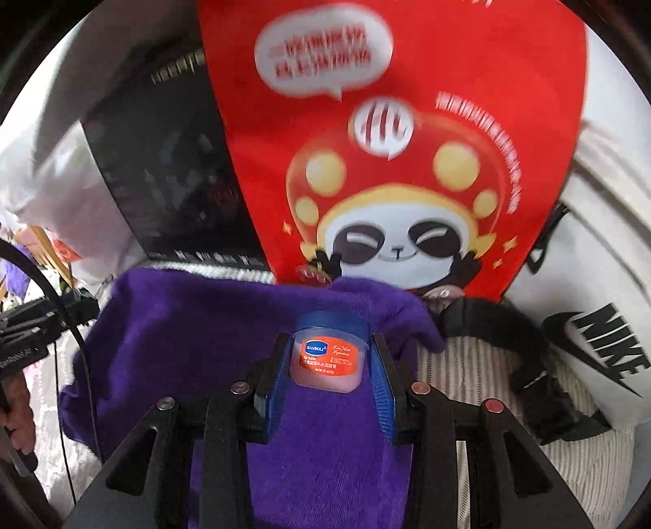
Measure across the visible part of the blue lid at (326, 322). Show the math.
Actual size: about 3.3 cm
Endpoints: (299, 318), (370, 330)
Size in pixels = sqrt((370 - 299)^2 + (330 - 318)^2) = 72 px
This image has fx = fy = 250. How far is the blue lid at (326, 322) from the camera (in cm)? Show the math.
Depth = focal length * actual size / size in pixels = 250 * 3.3 / 72 = 11.5 cm
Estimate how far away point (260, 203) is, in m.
0.176
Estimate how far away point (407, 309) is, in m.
0.171
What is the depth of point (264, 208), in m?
0.179
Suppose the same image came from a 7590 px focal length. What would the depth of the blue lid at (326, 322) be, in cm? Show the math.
Depth = focal length * actual size / size in pixels = 7590 * 3.3 / 72 = 347.9 cm
